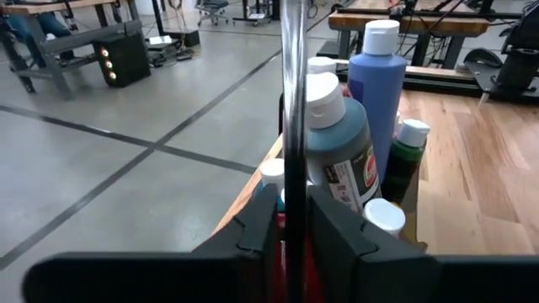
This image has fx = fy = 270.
Say whether the tall blue bottle at (376,68) is less than 8.2 centimetres from the pincer tips.

nope

